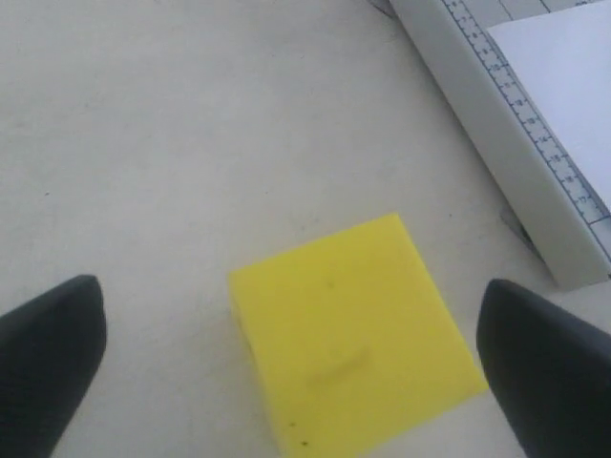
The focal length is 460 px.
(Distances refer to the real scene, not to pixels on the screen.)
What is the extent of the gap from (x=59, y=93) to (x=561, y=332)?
0.767 ft

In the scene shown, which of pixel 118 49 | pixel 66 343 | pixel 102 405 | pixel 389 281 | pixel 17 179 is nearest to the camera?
pixel 66 343

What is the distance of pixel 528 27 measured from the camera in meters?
0.226

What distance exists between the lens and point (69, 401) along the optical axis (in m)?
0.091

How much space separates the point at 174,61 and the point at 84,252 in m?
0.109

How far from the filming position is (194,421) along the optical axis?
0.178 metres

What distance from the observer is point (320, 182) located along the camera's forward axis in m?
0.224

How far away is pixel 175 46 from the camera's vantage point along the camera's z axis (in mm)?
248

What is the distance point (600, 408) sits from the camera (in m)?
0.074

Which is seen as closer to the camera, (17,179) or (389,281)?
(389,281)

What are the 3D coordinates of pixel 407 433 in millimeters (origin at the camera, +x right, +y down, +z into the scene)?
(43, 89, 183)

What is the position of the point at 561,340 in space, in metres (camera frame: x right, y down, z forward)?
(0.048, 0.024, 0.086)

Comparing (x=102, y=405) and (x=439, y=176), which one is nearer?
(x=102, y=405)

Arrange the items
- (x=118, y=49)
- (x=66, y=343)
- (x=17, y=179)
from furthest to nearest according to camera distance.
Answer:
(x=118, y=49) > (x=17, y=179) > (x=66, y=343)

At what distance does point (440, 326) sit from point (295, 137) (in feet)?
0.409

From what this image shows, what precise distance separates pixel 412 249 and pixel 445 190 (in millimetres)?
89

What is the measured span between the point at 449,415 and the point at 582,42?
18.5 cm

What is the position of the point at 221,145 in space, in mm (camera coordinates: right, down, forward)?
(-38, -31, 227)

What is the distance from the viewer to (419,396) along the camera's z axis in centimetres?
13.2

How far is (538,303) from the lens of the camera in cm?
9.5

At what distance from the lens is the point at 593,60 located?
0.221 m

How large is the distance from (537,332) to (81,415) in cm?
16.2

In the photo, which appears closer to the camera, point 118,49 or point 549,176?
point 549,176
